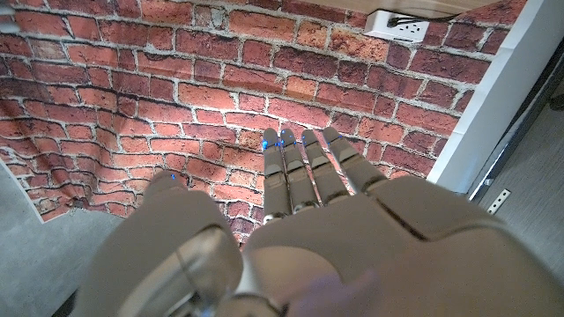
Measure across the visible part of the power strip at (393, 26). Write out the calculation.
Real size ≈ 15.1 cm
Opposite edges: (367, 21), (425, 32)
Size in pixels = √((425 − 367)² + (32 − 21)²) = 59 px
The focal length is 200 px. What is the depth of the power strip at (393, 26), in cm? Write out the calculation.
Distance = focal length × real size ÷ size in pixels = 200 × 15.1 ÷ 59 = 51.2 cm
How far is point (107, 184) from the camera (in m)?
0.82
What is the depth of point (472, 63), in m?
0.55
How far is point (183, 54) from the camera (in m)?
0.59
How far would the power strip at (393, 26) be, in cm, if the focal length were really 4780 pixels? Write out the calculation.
Distance = focal length × real size ÷ size in pixels = 4780 × 15.1 ÷ 59 = 1223.4 cm
